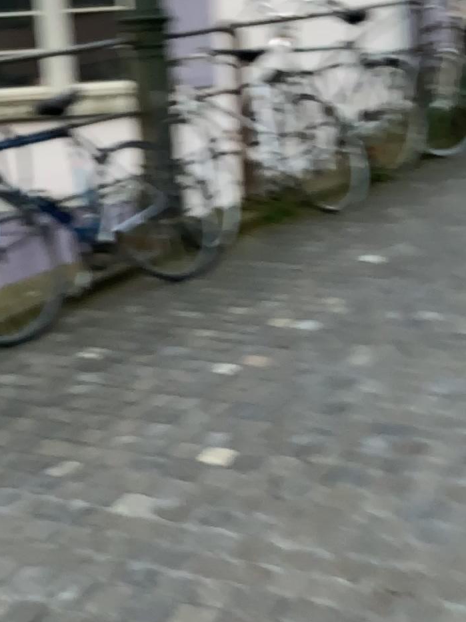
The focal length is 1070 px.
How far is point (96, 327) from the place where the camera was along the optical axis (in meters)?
4.26

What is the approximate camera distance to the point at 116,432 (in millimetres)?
3194

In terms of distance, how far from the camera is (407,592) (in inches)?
88.8

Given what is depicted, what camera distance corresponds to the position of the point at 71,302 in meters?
4.63

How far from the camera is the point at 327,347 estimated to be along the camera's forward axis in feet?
12.6

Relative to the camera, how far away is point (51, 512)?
8.86 ft

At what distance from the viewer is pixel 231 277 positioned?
4.88 meters

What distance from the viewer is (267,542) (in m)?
2.50
